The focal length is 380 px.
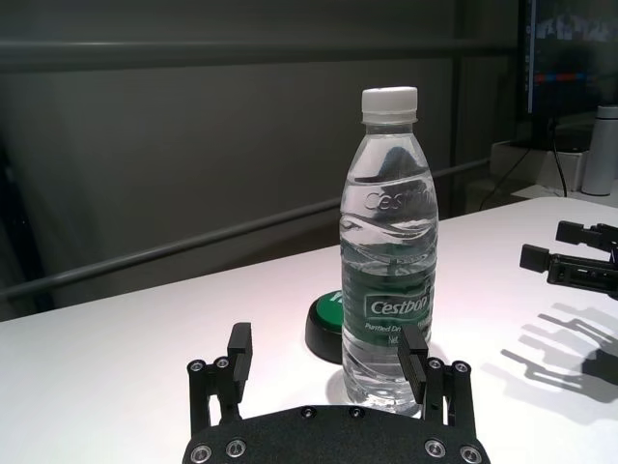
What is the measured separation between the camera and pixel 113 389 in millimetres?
320

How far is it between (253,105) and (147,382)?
2.493 ft

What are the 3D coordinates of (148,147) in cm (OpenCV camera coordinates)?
(-35.4, -18.8, 84.6)

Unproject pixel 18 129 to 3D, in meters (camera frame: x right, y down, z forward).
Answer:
(-0.551, -0.196, 0.719)

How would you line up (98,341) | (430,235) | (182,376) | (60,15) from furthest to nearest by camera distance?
(60,15) → (98,341) → (182,376) → (430,235)

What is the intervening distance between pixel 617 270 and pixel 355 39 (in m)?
0.946

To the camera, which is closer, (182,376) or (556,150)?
(182,376)

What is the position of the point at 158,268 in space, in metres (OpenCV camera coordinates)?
(-0.370, 0.093, 0.950)

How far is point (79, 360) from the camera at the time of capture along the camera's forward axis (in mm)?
361

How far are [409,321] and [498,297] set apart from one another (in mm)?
213

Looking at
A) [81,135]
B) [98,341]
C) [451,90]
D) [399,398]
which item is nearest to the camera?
[399,398]

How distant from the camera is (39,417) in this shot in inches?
11.72

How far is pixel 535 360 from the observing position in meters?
0.321

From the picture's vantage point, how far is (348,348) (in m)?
0.282

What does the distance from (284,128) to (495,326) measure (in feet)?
2.537

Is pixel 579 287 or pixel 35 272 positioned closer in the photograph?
pixel 579 287

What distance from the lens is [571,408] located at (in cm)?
27.4

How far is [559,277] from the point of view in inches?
10.53

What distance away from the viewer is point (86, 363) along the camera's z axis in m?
0.356

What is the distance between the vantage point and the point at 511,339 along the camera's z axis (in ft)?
1.138

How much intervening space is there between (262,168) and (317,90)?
260 millimetres

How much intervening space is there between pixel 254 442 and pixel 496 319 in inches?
13.69

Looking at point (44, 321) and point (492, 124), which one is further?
point (492, 124)
